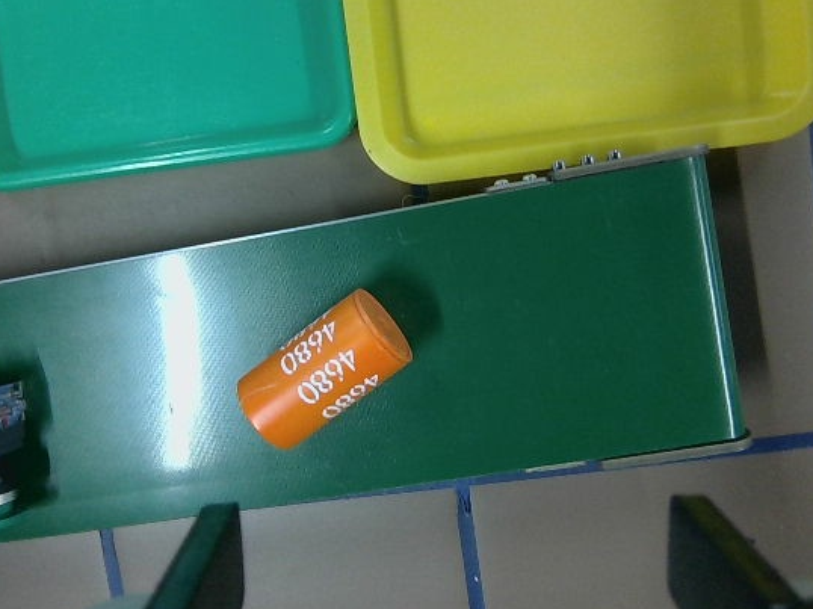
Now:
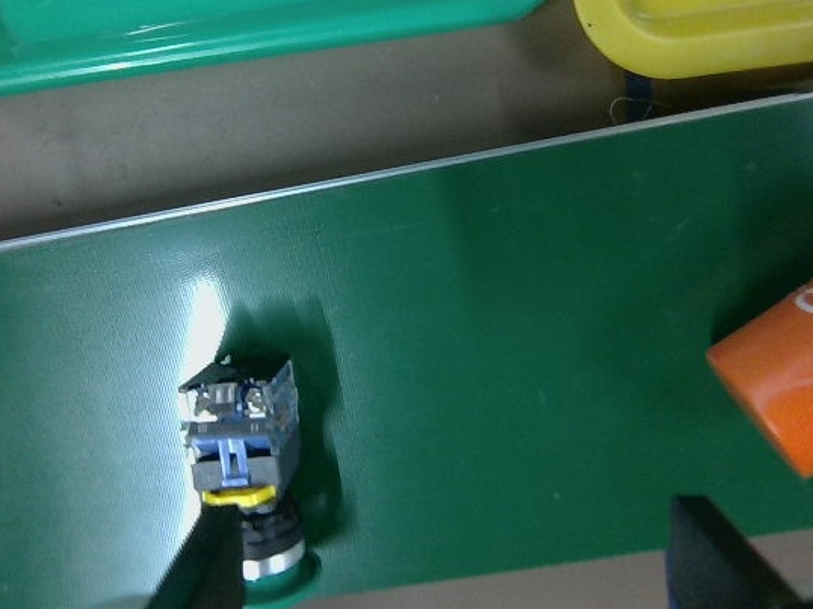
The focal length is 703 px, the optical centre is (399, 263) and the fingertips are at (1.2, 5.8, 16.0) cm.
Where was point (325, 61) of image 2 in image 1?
[218, 170]
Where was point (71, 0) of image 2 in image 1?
[58, 131]
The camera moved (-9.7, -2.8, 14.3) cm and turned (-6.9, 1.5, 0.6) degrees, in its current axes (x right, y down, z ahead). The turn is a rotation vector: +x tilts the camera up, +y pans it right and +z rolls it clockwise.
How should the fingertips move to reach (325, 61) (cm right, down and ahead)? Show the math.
In image 1: (218, 170)
Lens distortion: small
Corrected for the turn = (218, 170) rotated by (6.9, -1.5, -0.6) degrees = (192, 83)
Shift in x = 192 - 325 = -133 px
Pixels from centre = 192 - 399 = -207 px
Depth = (focal length × move right - pixels from centre × move ahead) / shift = (703 × (-9.7) - (-207) × 14.3) / (-133) = (-6819.1 - (-2960.1)) / (-133) = -3859 / (-133) = 29.0 cm
Right of the camera = (x - centre x) × depth / focal length = (325 - 399) × 29.0 / 703 = -3.1 cm
Down from the camera = (y - centre y) × depth / focal length = (61 - 263) × 29.0 / 703 = -8.3 cm
From the fingertips = (right, down, depth) - fingertips = (-3.1, -8.3, 29.0) - (1.2, 5.8, 16.0) = (-4.3, -14.1, 13.0) cm
Would the fingertips close on that exact spot? no
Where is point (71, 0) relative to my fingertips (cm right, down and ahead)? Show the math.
In image 1: (58, 131)
Lens distortion: small
Corrected for the turn = (58, 131) rotated by (6.9, -1.5, -0.6) degrees = (22, 42)
Shift in x = 22 - 71 = -49 px
Pixels from centre = 22 - 399 = -377 px
Depth = (focal length × move right - pixels from centre × move ahead) / shift = (703 × (-9.7) - (-377) × 14.3) / (-49) = (-6819.1 - (-5391.1)) / (-49) = -1428 / (-49) = 29.1 cm
Right of the camera = (x - centre x) × depth / focal length = (71 - 399) × 29.1 / 703 = -13.6 cm
Down from the camera = (y - centre y) × depth / focal length = (0 - 263) × 29.1 / 703 = -10.9 cm
From the fingertips = (right, down, depth) - fingertips = (-13.6, -10.9, 29.1) - (1.2, 5.8, 16.0) = (-14.8, -16.7, 13.1) cm
Would the fingertips close on that exact spot? no
